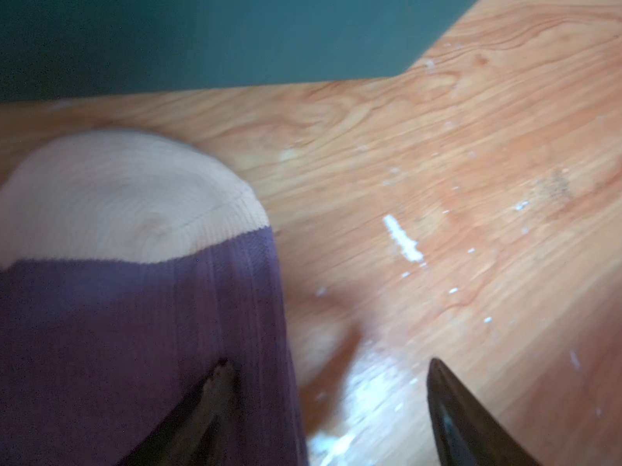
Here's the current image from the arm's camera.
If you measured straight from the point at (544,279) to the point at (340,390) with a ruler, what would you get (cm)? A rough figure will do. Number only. 15
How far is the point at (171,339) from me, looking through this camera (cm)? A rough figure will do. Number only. 10
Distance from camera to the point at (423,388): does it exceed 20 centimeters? No.
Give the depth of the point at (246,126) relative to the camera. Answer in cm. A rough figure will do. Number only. 12
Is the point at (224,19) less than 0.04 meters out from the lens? No.
